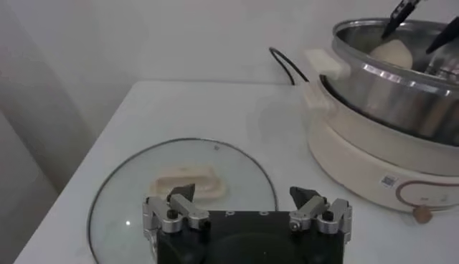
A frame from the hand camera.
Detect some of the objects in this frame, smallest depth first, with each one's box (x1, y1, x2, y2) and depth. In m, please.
1. stainless steel steamer pot: [322, 19, 459, 146]; 0.269 m
2. white electric cooker: [303, 50, 459, 212]; 0.338 m
3. round glass lid: [87, 138, 277, 264]; 0.408 m

